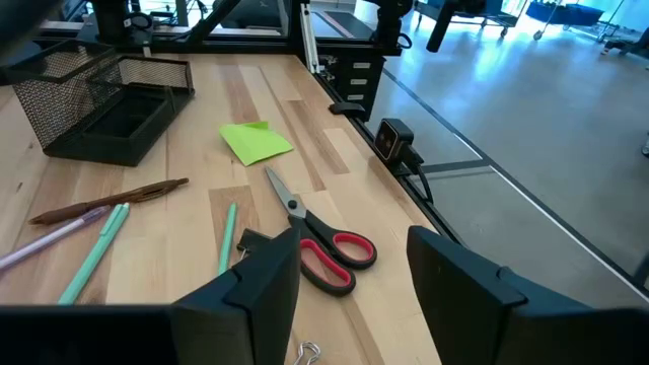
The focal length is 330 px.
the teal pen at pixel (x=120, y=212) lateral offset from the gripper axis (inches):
8.5 left
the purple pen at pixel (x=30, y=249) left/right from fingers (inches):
10.4 left
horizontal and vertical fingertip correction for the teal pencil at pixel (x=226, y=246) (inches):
4.2 left / 4.1 down
